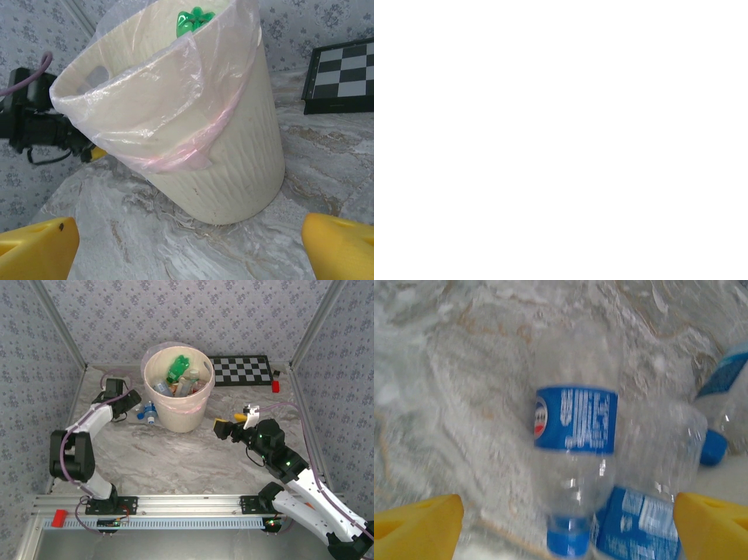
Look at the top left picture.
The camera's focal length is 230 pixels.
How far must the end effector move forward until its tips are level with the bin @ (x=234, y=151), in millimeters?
approx. 157 mm
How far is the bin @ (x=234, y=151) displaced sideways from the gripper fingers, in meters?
0.051 m to the right
